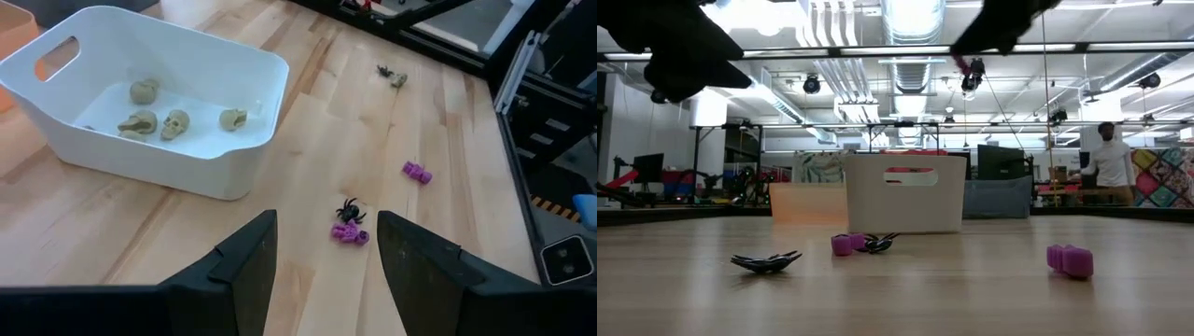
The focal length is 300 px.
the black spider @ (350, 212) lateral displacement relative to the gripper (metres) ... right 0.037
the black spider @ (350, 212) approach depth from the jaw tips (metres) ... 0.169
